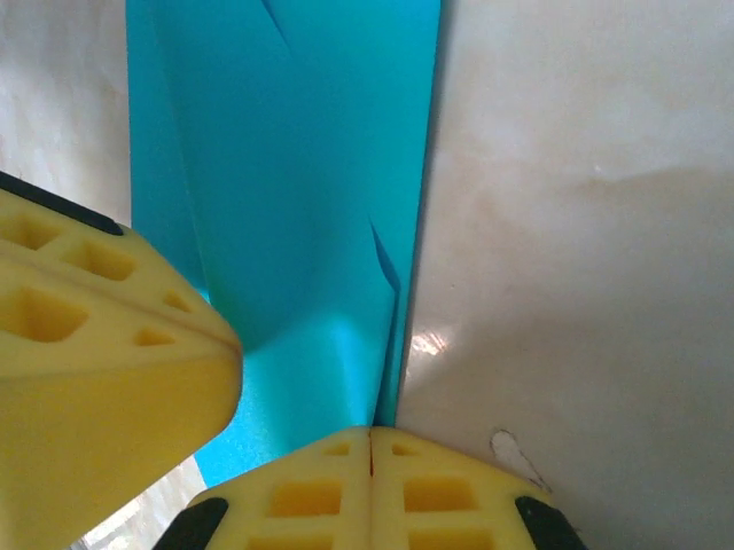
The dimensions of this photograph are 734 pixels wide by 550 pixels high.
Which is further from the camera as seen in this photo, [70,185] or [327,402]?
[70,185]

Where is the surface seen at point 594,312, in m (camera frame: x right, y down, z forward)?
(0.032, 0.005, 0.062)

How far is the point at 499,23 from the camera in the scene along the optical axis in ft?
0.207

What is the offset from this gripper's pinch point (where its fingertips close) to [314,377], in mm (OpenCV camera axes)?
(-12, -14, 6)

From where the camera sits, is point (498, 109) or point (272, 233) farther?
point (272, 233)

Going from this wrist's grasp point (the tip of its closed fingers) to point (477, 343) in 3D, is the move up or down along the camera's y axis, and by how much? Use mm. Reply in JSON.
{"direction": "up", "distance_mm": 25}

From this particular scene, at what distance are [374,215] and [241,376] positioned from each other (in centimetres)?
3.6

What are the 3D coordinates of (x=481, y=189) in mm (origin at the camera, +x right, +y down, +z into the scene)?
(17, -14, 69)

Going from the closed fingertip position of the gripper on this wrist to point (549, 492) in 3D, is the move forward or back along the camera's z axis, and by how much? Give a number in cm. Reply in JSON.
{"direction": "back", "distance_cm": 2.2}

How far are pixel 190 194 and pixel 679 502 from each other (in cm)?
11.4

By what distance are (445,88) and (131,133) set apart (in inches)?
3.88

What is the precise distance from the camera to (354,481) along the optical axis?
0.224 feet

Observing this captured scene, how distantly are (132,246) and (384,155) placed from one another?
0.050 m

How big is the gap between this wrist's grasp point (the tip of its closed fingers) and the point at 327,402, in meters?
0.013

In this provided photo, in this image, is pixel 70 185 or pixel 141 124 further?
pixel 70 185

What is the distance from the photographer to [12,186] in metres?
0.081

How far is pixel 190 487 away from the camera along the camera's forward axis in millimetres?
151

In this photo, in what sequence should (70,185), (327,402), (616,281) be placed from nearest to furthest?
(616,281) < (327,402) < (70,185)

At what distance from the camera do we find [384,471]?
71mm

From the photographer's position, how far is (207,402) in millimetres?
71

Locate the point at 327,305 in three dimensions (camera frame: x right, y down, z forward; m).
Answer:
(-0.008, 0.005, 0.092)

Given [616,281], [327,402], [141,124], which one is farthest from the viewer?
[141,124]

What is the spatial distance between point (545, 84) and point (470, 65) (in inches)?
0.47

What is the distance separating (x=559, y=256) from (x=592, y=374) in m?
0.018

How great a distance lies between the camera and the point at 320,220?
8.9cm

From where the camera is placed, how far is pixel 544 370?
0.225 ft

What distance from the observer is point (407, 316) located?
8.3 cm
